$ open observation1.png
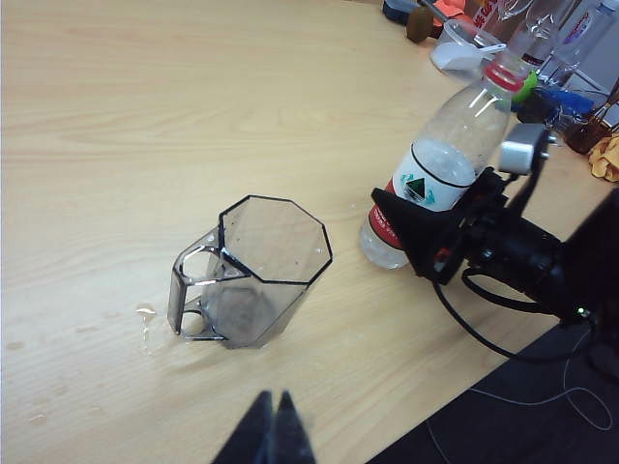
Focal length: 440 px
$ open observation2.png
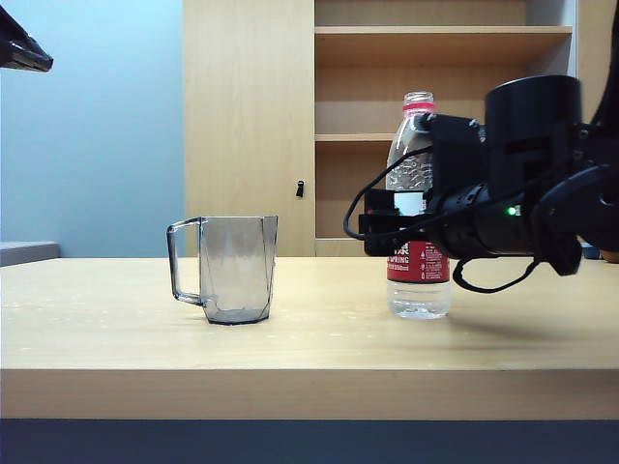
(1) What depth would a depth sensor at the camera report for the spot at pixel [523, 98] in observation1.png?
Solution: ~94.6 centimeters
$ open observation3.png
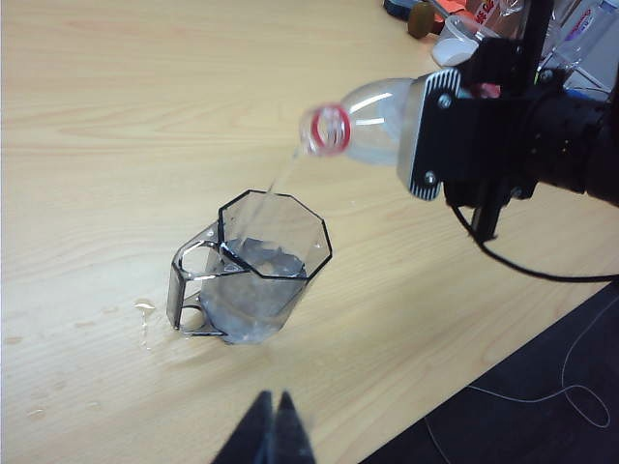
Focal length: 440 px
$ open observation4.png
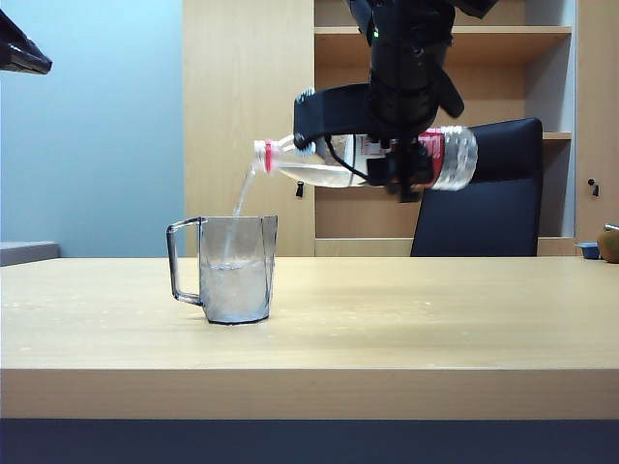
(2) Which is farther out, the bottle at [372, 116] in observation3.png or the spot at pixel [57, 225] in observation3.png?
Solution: The spot at pixel [57, 225] in observation3.png
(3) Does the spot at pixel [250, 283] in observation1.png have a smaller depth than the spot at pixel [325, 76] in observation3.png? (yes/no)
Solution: Yes
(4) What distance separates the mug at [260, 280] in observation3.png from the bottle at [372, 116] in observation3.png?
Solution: ~12.9 centimeters
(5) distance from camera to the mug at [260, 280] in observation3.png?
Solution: ~26.9 centimeters
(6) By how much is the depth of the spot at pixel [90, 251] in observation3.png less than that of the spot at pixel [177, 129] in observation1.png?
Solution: 14.6 centimeters
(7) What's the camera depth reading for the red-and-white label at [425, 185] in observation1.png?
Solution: ~38.2 centimeters
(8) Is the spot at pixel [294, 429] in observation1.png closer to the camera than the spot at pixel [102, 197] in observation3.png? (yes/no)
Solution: Yes
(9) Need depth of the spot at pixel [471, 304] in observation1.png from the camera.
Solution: ~47.8 centimeters
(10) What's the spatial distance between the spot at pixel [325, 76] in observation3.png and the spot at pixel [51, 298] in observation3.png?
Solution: ~53.4 centimeters
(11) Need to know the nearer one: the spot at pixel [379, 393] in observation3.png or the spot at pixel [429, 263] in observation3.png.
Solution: The spot at pixel [379, 393] in observation3.png
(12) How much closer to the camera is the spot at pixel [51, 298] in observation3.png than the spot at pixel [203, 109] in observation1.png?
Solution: 22.5 centimeters
